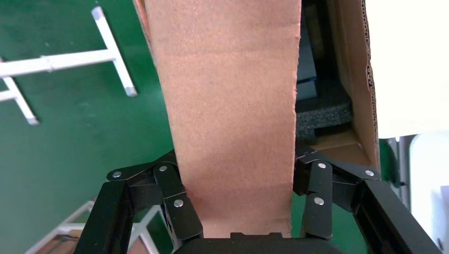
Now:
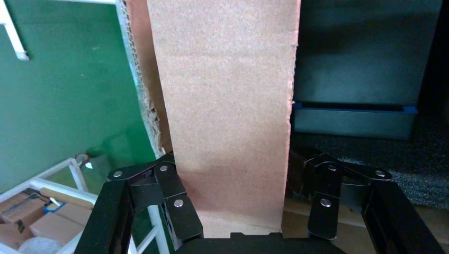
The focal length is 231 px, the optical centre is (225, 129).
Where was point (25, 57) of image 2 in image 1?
[35, 122]
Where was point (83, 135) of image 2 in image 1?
[96, 178]
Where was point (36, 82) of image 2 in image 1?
[47, 141]
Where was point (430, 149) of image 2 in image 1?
[324, 97]
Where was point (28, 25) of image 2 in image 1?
[35, 93]
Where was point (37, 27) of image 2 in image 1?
[43, 94]
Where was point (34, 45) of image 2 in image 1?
[41, 110]
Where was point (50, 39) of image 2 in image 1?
[55, 101]
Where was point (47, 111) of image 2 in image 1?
[59, 165]
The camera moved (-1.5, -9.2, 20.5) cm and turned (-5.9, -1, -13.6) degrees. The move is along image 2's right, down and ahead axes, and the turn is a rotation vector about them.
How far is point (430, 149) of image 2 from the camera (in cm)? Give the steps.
In image 1: (324, 97)
Lens distortion: small
With the camera's turn undone = (324, 97) rotated by (5.9, 1, 13.6) degrees = (338, 98)
Shift in x = 338 - 430 = -92 px
Pixels from centre = 338 - 225 = 113 px
Depth = (focal length * move right - pixels from centre * move ahead) / shift = (231 * (-1.5) - 113 * 20.5) / (-92) = (-346.5 - 2316.5) / (-92) = -2663 / (-92) = 28.9 cm
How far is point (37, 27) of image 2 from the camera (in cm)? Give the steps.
In image 1: (43, 94)
Lens distortion: small
With the camera's turn undone = (43, 94) rotated by (5.9, 1, 13.6) degrees = (60, 27)
Shift in x = 60 - 37 = 23 px
Pixels from centre = 60 - 225 = -165 px
Depth = (focal length * move right - pixels from centre * move ahead) / shift = (231 * (-1.5) - (-165) * 20.5) / 23 = (-346.5 - (-3382.5)) / 23 = 3036 / 23 = 132.0 cm
